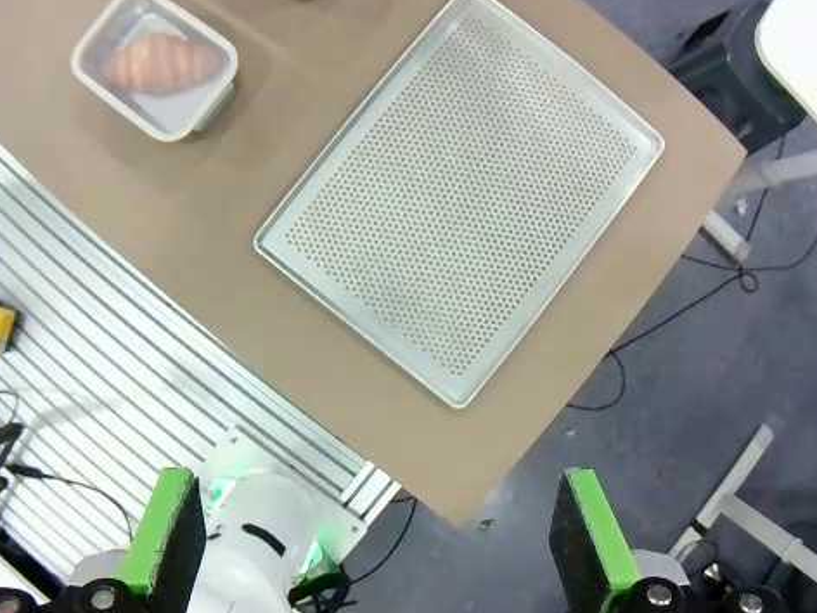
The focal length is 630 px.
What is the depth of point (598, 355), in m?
0.702
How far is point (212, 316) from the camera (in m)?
0.708
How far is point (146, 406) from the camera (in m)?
0.856
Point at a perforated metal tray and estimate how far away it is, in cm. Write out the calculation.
Pixel: (459, 194)
Endpoints: (358, 109), (566, 278)
Apparent size = sqrt((566 - 358)**2 + (278 - 109)**2) = 268 px
True size ~ 30.6 cm
Depth = focal length * true size / apparent size = 630 * 30.6 / 268 = 71.9 cm
